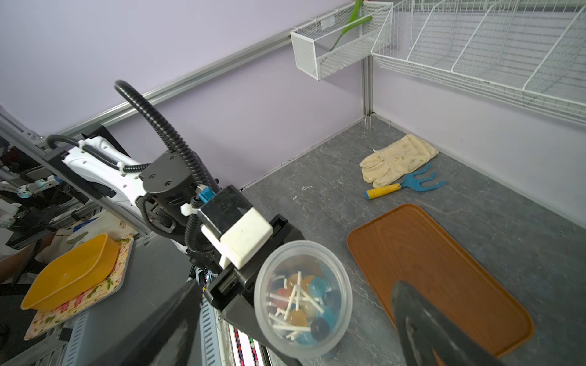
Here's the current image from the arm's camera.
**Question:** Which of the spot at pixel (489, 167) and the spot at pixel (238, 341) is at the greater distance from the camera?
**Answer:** spot at pixel (489, 167)

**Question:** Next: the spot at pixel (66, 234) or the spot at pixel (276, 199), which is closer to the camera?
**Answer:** spot at pixel (276, 199)

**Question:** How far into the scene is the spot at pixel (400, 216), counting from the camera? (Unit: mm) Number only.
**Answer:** 559

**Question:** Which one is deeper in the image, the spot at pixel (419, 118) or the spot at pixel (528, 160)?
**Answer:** spot at pixel (419, 118)

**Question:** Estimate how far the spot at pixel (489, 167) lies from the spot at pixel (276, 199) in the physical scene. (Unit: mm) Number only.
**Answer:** 632

